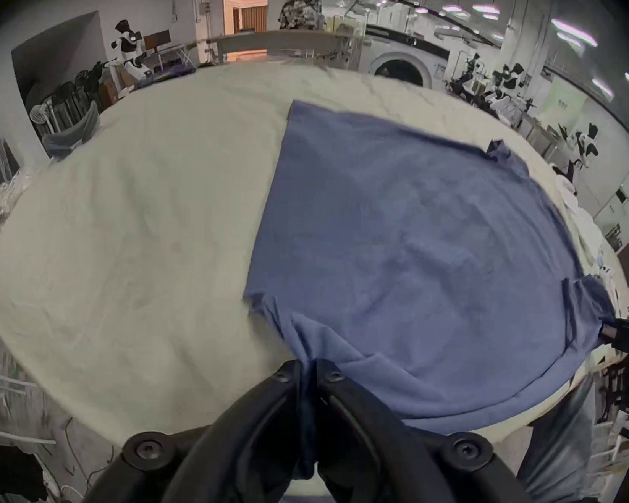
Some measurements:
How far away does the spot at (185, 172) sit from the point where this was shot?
22.8 centimetres
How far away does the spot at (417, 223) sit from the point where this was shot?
22.9 centimetres
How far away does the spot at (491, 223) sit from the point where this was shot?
25.0 centimetres
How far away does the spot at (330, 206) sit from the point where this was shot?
22.1 centimetres
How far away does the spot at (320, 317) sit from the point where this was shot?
16.3 centimetres
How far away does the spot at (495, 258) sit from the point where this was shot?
21.9 centimetres
